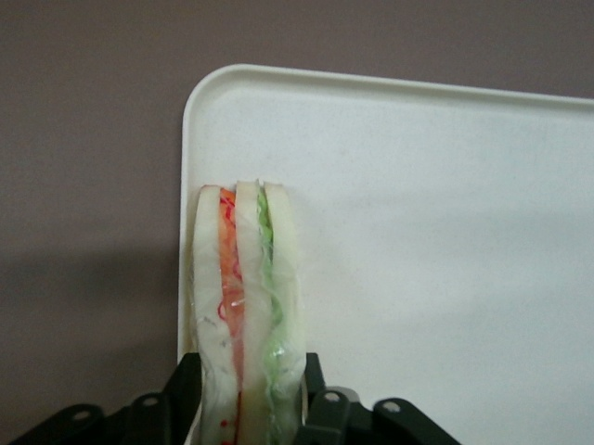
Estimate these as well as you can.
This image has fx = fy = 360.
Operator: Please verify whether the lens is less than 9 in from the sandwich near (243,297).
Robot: yes
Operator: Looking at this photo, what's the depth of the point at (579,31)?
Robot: It's 10.0 in away.
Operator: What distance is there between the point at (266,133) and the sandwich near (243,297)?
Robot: approx 4.4 in
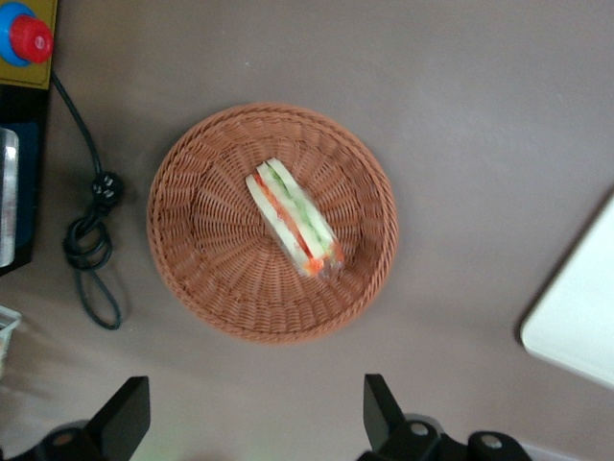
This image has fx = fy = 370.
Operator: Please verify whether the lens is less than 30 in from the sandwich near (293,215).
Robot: yes
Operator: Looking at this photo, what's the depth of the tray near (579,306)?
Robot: It's 20.0 in away.
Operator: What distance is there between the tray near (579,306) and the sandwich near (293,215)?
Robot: approx 16.4 in
